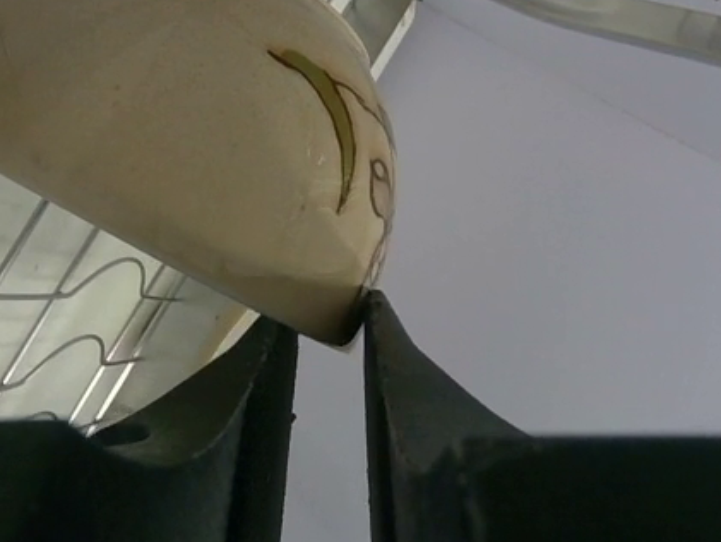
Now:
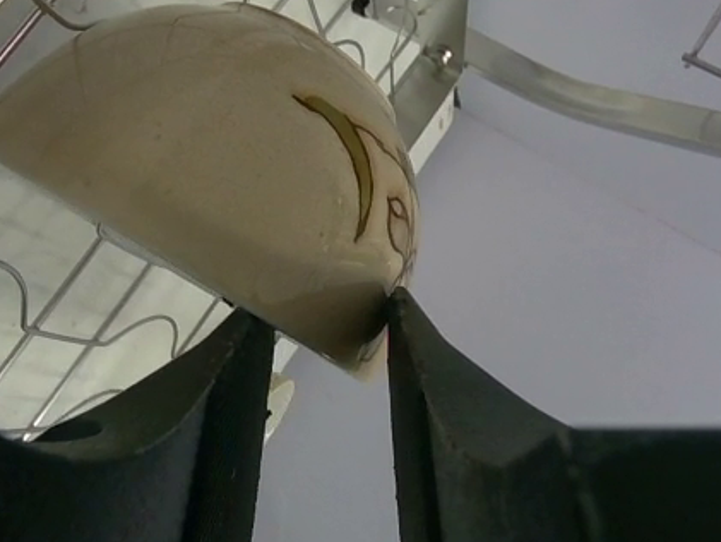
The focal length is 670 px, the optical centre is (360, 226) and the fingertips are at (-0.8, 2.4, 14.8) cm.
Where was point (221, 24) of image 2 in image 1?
out of view
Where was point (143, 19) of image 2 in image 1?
out of view
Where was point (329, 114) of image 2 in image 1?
[307, 69]
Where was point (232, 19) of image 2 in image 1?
out of view
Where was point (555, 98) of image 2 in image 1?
[528, 1]
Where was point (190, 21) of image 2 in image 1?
out of view
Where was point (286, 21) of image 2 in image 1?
out of view
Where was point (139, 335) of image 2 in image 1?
[105, 278]
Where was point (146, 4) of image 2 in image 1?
out of view
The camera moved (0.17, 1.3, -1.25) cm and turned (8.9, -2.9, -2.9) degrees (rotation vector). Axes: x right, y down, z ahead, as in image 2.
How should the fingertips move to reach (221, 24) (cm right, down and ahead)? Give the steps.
Match in image 1: out of view, so can't triangulate
Estimated depth ≈ 13.5 cm
Right of the camera = (x - centre x) · depth / focal length = (221 - 360) · 13.5 / 670 = -2.8 cm
Down from the camera = (y - centre y) · depth / focal length = (24 - 226) · 13.5 / 670 = -4.1 cm
Offset = (right, down, depth) - fingertips = (-2.8, -4.1, 13.5) - (-0.8, 2.4, 14.8) = (-2.0, -6.5, -1.3) cm
Between the fingers? no
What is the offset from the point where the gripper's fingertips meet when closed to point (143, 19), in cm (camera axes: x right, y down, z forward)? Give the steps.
Match in image 1: out of view, so can't triangulate
Estimated depth ≈ 13.3 cm
Right of the camera = (x - centre x) · depth / focal length = (143 - 360) · 13.3 / 670 = -4.3 cm
Down from the camera = (y - centre y) · depth / focal length = (19 - 226) · 13.3 / 670 = -4.1 cm
Offset = (right, down, depth) - fingertips = (-4.3, -4.1, 13.3) - (-0.8, 2.4, 14.8) = (-3.5, -6.5, -1.5) cm
Between the fingers? no
